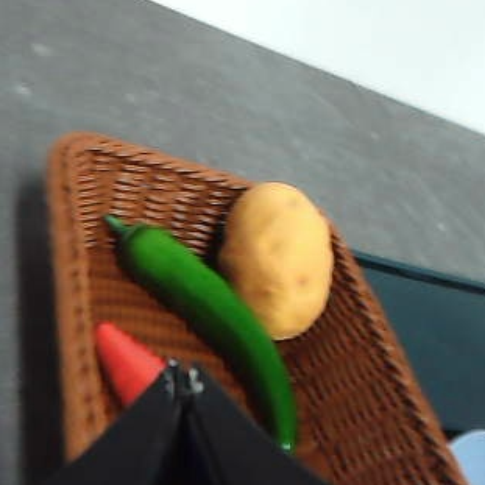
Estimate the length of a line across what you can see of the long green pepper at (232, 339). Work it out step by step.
Real size ≈ 13.7 cm
Endpoints: (129, 224), (295, 410)
Size in pixels = √((295 − 129)² + (410 − 224)²) = 249 px
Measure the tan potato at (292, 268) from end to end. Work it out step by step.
Real size ≈ 8.1 cm
Endpoints: (238, 198), (324, 310)
Size in pixels = √((324 − 238)² + (310 − 198)²) = 141 px
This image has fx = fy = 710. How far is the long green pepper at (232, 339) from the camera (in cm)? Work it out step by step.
Distance from the camera = focal length × real size / size in pixels = 710 × 13.7 / 249 = 39.1 cm
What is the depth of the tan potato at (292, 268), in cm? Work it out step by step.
Distance from the camera = focal length × real size / size in pixels = 710 × 8.1 / 141 = 40.8 cm
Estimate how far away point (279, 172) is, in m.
0.620
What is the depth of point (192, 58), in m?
0.716
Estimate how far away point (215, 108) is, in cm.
65.6
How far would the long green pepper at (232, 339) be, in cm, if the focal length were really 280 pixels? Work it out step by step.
Distance from the camera = focal length × real size / size in pixels = 280 × 13.7 / 249 = 15.4 cm
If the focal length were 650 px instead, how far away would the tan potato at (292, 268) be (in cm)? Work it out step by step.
Distance from the camera = focal length × real size / size in pixels = 650 × 8.1 / 141 = 37.3 cm
